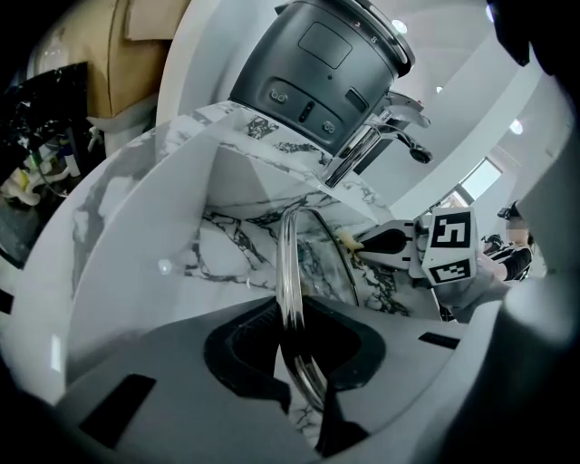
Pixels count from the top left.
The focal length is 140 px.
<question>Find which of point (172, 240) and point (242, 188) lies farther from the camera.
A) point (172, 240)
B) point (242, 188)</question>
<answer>B</answer>
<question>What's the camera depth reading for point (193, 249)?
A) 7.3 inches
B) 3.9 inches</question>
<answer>A</answer>
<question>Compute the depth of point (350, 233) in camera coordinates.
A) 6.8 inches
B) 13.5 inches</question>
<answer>B</answer>
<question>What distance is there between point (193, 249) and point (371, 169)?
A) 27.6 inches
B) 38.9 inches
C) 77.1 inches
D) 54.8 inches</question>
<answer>A</answer>
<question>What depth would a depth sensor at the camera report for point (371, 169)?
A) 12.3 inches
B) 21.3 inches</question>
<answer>B</answer>
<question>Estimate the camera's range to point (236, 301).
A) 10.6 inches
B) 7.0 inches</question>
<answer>B</answer>
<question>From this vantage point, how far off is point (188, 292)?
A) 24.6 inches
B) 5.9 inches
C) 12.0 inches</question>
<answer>B</answer>
